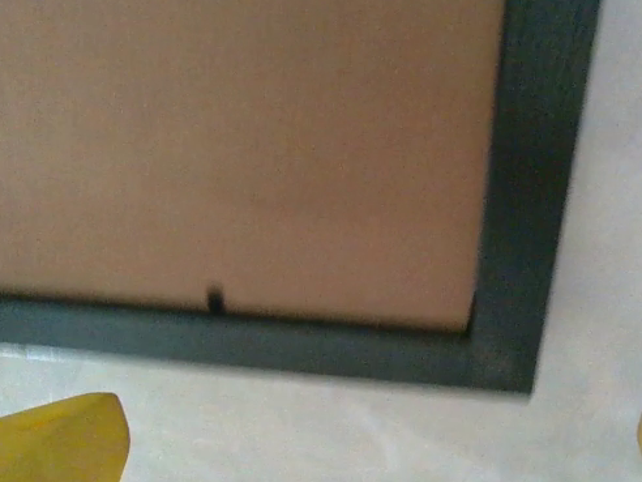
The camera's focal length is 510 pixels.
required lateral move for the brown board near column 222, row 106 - left
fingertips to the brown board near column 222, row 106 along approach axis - 71 mm
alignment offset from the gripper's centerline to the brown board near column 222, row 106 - left by 42 mm, up by 40 mm
